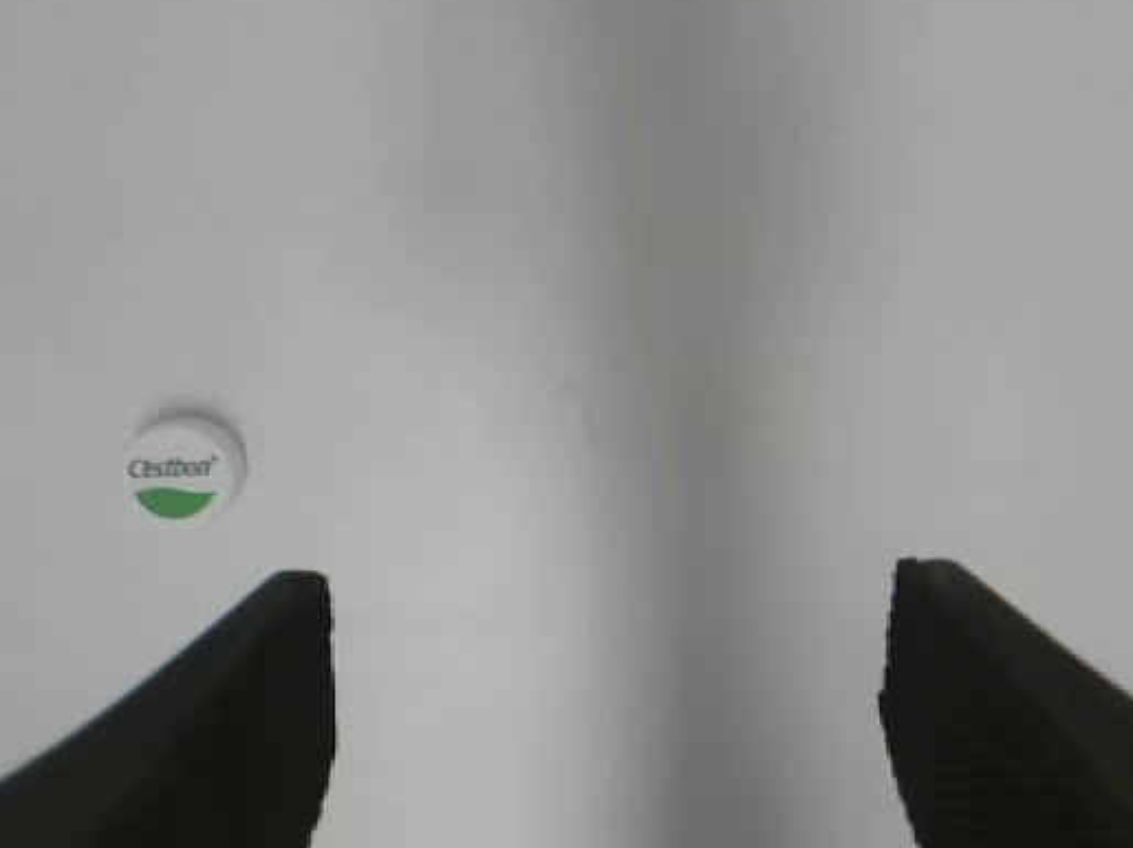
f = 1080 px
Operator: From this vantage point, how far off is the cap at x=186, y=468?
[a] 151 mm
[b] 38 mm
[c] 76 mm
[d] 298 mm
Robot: [d]
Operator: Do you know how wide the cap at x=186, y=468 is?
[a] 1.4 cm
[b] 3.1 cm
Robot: [b]
